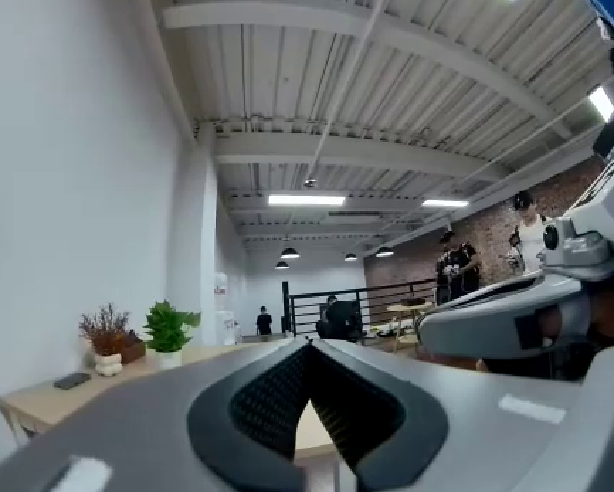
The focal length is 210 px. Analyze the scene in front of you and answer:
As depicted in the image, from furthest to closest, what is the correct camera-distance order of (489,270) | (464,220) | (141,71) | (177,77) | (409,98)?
(464,220) > (489,270) > (409,98) > (177,77) > (141,71)

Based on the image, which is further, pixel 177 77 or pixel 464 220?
pixel 464 220

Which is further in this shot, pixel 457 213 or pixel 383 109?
pixel 457 213

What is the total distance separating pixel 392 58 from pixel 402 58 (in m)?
0.097

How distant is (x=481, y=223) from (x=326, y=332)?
429.4 centimetres

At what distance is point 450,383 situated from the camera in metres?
0.055

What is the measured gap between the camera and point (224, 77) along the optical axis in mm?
1618

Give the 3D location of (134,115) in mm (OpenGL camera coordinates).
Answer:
(-1085, 808, -986)

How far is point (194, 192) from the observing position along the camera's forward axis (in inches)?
74.95

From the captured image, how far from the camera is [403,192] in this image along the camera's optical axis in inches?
178.38

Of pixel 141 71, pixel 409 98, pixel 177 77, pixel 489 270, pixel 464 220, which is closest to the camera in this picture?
pixel 141 71

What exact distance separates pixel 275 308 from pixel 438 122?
4773 mm

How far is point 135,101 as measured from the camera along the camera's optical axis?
3.162 ft

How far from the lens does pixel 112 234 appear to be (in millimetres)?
922

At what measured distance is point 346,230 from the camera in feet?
16.666

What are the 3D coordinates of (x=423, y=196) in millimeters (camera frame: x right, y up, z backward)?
(2838, 1192, -4787)

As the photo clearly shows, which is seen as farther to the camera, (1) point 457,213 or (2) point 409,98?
(1) point 457,213

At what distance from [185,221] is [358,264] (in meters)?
4.418

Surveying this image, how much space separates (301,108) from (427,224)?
4450 mm

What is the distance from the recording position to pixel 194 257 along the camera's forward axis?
1.787 meters

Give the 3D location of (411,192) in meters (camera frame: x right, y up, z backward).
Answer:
(2.393, 1.213, -4.521)

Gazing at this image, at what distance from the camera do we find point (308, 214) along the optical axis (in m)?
4.653

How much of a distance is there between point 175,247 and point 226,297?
106.6 cm
